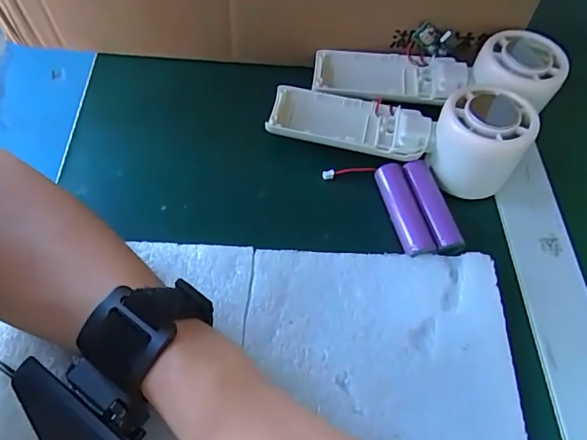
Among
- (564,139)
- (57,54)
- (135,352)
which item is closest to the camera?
(135,352)

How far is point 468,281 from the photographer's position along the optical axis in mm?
282

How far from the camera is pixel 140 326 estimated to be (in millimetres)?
195

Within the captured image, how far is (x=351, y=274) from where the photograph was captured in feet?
0.942

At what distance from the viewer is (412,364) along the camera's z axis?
259 mm

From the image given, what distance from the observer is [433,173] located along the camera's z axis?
330 millimetres

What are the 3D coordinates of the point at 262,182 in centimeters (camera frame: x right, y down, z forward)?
(-2.5, -3.0, 38.0)

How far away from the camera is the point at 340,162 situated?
1.108ft

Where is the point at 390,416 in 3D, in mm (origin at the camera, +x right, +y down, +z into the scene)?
(49, 100, 247)

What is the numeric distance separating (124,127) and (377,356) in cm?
26.7

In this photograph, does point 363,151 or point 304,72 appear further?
point 304,72

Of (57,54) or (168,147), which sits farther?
(57,54)

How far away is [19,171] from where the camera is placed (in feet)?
0.840

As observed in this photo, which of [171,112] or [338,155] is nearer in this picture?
[338,155]

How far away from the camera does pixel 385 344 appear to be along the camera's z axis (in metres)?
0.265

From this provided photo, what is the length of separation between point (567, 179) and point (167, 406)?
597 millimetres

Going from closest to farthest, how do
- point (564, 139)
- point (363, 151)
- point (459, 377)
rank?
1. point (459, 377)
2. point (363, 151)
3. point (564, 139)

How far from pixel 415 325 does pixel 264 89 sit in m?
0.218

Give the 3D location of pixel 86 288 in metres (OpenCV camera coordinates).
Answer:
(-0.097, 0.032, 0.219)

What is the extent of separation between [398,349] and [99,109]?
294 mm

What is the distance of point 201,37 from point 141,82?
0.201ft

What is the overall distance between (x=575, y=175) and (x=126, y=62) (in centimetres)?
54.6

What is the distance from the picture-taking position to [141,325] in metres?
0.195
